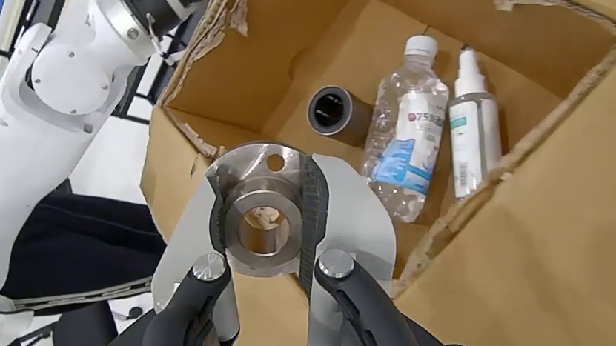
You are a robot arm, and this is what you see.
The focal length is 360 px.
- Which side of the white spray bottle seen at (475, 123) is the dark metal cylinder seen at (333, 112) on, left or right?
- Left
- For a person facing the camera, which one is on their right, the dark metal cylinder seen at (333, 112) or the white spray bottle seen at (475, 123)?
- The dark metal cylinder
